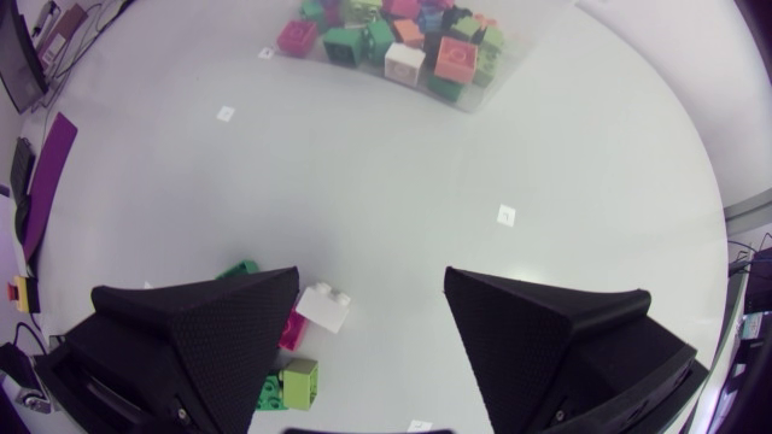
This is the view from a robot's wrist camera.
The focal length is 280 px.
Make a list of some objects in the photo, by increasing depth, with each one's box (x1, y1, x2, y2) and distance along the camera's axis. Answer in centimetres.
- lime green toy brick: [450, 17, 480, 42]; 14.1 cm
- lime green toy brick: [280, 359, 318, 410]; 15.5 cm
- lime green toy brick: [257, 373, 288, 411]; 16.1 cm
- pink toy brick: [393, 19, 425, 48]; 16.6 cm
- lime green toy brick: [473, 51, 498, 87]; 16.6 cm
- clear plastic bin: [276, 0, 577, 111]; 16.8 cm
- white toy brick: [296, 283, 351, 334]; 16.8 cm
- lime green toy brick: [300, 0, 328, 34]; 17.3 cm
- pink toy brick: [434, 37, 478, 83]; 17.7 cm
- pink toy brick: [279, 309, 308, 351]; 17.7 cm
- lime green toy brick: [363, 20, 396, 65]; 18.2 cm
- lime green toy brick: [216, 259, 259, 280]; 18.3 cm
- white toy brick: [385, 43, 426, 87]; 20.6 cm
- lime green toy brick: [323, 28, 364, 66]; 21.1 cm
- lime green toy brick: [427, 75, 464, 102]; 21.4 cm
- pink toy brick: [277, 20, 318, 57]; 21.5 cm

